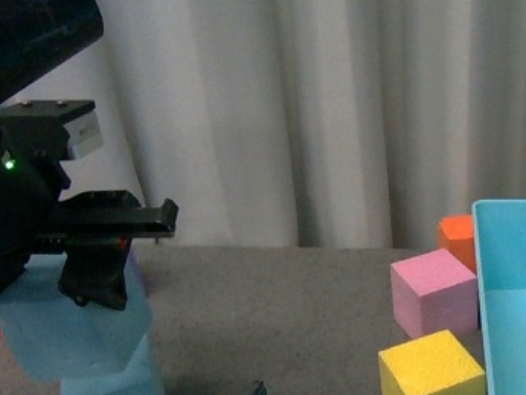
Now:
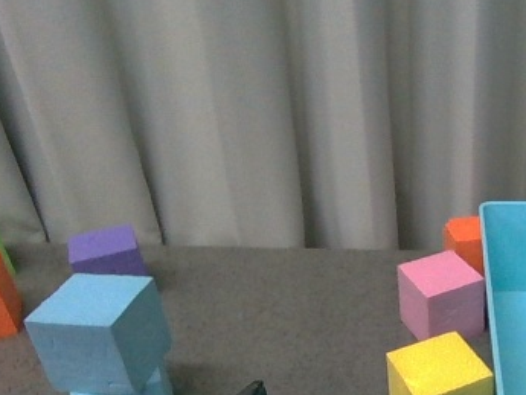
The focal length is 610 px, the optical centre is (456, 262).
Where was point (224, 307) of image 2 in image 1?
[217, 306]
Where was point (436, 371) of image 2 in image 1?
[428, 369]
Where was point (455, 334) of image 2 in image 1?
[447, 333]
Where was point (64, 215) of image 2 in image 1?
hidden
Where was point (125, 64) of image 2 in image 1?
[116, 63]
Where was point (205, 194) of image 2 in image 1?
[197, 193]
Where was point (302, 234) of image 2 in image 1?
[296, 233]
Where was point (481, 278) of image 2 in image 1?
[473, 276]
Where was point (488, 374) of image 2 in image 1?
[480, 372]
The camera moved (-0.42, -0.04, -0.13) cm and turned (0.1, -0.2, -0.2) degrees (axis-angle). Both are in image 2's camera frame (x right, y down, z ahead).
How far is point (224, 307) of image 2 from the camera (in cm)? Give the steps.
In image 1: (217, 306)
Lens distortion: small
Corrected for the turn = (217, 306) rotated by (-0.1, 0.2, 0.2) degrees = (219, 306)
Parallax in x = 219 - 224 = -5 px, too small to triangulate
Estimated depth ≈ 62.0 cm
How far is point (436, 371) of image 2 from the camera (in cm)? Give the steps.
In image 1: (428, 369)
Lens distortion: small
Corrected for the turn = (428, 369) rotated by (-0.1, 0.2, 0.2) degrees = (430, 370)
Parallax in x = 430 - 436 = -6 px, too small to triangulate
Estimated depth ≈ 43.7 cm
